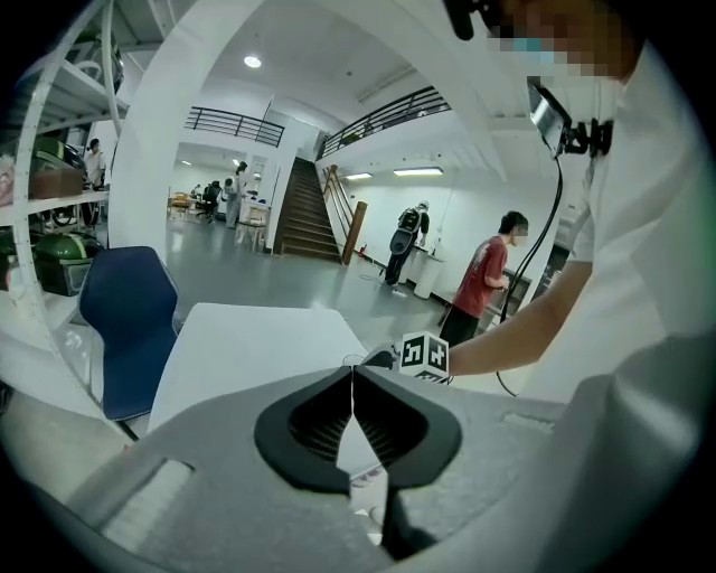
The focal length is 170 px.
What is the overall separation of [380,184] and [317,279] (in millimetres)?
3643

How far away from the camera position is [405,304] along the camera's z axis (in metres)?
2.568

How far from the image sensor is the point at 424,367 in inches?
9.30

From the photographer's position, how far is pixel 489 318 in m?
2.244

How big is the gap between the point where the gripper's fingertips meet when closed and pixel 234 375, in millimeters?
441

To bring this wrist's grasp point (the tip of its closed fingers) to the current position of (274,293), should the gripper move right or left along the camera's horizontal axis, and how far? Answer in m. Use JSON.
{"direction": "left", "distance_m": 0.958}

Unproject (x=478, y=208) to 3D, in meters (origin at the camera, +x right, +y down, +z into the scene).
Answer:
(2.278, -1.436, 2.637)

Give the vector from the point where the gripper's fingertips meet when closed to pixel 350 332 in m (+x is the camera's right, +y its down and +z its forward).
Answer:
(-0.038, 0.154, 0.597)

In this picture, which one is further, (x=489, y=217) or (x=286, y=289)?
(x=489, y=217)

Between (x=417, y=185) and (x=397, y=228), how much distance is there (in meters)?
1.623

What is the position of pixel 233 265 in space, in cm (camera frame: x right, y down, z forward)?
(-175.3, -26.5, 206.2)

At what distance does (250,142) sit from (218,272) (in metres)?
5.159

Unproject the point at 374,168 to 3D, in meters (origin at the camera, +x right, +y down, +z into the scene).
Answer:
(0.476, -3.343, 4.284)

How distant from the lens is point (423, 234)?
2961 millimetres

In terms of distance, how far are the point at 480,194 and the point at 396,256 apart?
2070mm

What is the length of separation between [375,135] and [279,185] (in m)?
2.346

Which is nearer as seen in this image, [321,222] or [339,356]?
[339,356]

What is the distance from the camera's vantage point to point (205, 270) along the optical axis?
172.1cm

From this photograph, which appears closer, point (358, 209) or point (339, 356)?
point (339, 356)

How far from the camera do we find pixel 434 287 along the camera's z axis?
3.357 metres

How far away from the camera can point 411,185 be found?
12.121 feet

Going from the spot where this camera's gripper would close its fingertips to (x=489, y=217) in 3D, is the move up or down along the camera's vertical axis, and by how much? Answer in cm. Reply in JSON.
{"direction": "up", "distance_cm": 127.3}

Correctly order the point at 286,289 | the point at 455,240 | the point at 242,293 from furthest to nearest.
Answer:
the point at 455,240
the point at 286,289
the point at 242,293

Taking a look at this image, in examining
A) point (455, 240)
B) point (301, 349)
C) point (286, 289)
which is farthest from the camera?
point (455, 240)

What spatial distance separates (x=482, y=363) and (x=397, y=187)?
4656mm

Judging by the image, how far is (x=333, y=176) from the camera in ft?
13.883

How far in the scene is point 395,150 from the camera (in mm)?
2941
